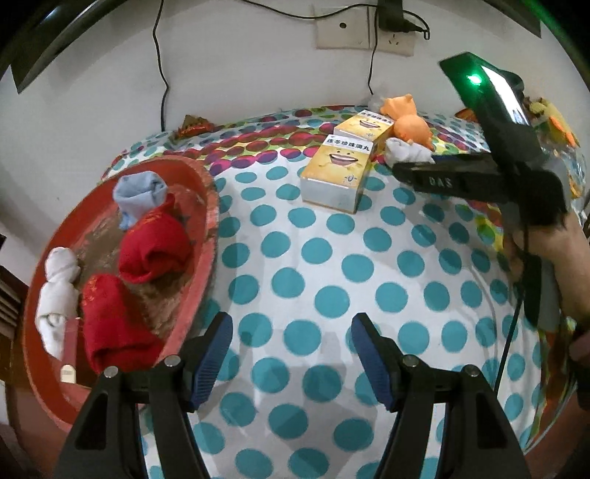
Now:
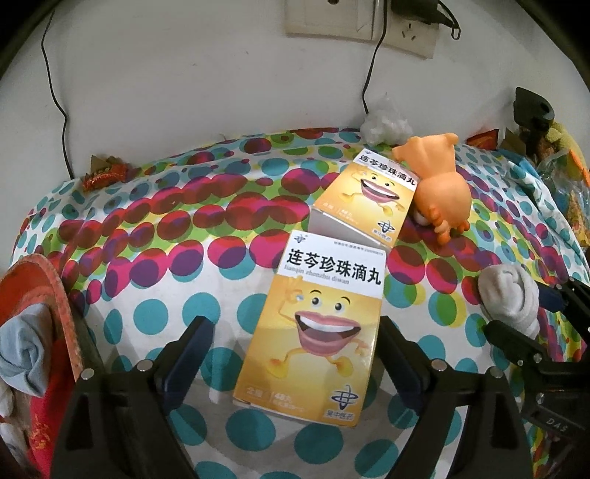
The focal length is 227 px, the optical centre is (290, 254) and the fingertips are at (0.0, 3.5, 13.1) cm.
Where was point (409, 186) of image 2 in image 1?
[387, 123]
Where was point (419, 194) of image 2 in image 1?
[394, 127]
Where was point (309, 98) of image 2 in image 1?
[334, 86]
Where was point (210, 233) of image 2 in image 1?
[280, 146]
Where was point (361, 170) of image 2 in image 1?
[361, 117]
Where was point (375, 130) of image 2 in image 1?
[376, 104]
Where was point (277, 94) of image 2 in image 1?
[314, 84]
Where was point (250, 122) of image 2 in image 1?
[298, 101]
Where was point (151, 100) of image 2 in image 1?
[234, 83]
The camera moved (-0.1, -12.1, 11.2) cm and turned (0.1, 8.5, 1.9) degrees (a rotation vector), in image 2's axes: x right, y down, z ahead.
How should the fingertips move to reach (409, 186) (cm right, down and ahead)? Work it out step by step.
Match in image 1: (387, 123)
Lens distortion: too large to triangulate
Depth: about 13.6 cm
Right of the camera: about 8.2 cm
Down from the camera: about -4.6 cm
From the fingertips = (right, down, depth) - fingertips = (8.2, -4.6, 13.6) - (0.0, 3.5, 13.1) = (8.2, -8.1, 0.5) cm
Would the fingertips close on that exact spot? no
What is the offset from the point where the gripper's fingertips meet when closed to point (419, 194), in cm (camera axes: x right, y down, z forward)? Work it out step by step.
Match in image 1: (394, 127)
Lens distortion: too large to triangulate
Depth: about 13.7 cm
Right of the camera: about 9.1 cm
Down from the camera: about -4.2 cm
From the fingertips = (right, down, depth) - fingertips = (9.1, -4.2, 13.7) - (0.0, 3.5, 13.1) = (9.1, -7.7, 0.6) cm
Would the fingertips close on that exact spot? no
